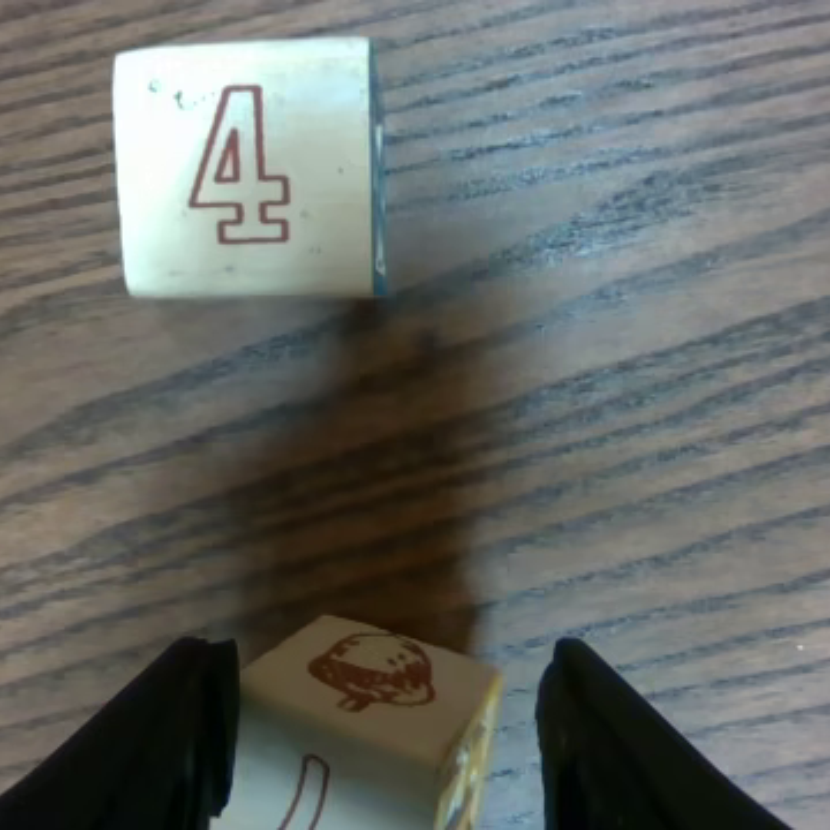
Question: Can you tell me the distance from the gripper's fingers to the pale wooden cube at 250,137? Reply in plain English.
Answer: 0.068m, roughly.

